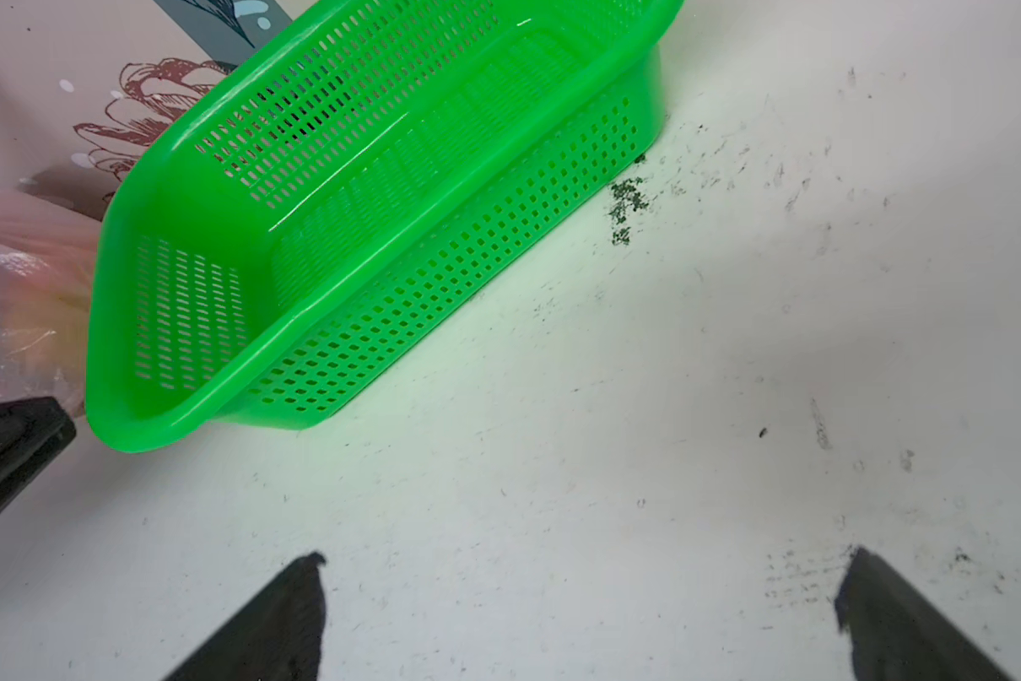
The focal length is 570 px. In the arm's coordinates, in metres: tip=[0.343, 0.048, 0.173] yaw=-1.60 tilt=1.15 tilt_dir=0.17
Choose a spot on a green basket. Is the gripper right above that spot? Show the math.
Green basket: pixel (456, 96)
Spot straight below the gripper: (749, 652)
Gap right in the image ≈ -0.175 m
Gap up in the image ≈ 0.372 m
Image right, in the arm's axes = (cos(yaw), sin(yaw)) = (cos(-1.60), sin(-1.60)) = (-0.029, -1.000)
Image up, in the arm's axes = (-sin(yaw), cos(yaw)) = (1.000, -0.029)
Move = gap right * image right + gap up * image up = -0.175 * (-0.029, -1.000) + 0.372 * (1.000, -0.029) = (0.377, 0.164) m
New position = tip + move = (0.343, 0.048) + (0.377, 0.164) = (0.720, 0.212) m
Length of the move = sqrt(0.377^2 + 0.164^2) = 0.411 m
Lined up (within 0.02 m)? 0.411 >= 0.02, so no
